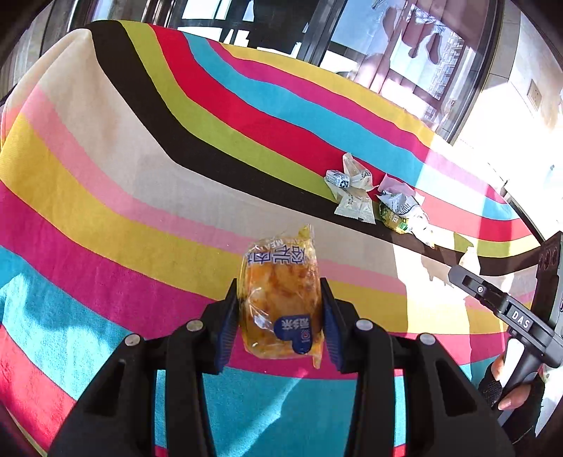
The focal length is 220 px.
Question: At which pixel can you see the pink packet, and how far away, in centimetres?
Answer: I can't see the pink packet here.

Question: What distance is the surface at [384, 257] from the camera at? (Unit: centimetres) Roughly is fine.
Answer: The surface at [384, 257] sits about 23 centimeters away.

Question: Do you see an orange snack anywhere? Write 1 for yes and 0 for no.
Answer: 1

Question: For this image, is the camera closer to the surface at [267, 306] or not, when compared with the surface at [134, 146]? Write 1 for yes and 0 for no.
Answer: 1

